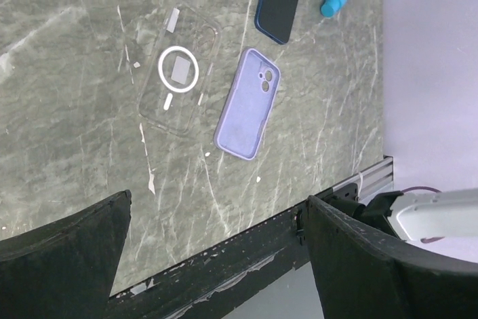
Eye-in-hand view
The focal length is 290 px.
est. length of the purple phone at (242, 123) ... 15.5 centimeters
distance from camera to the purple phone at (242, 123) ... 42.7 centimeters
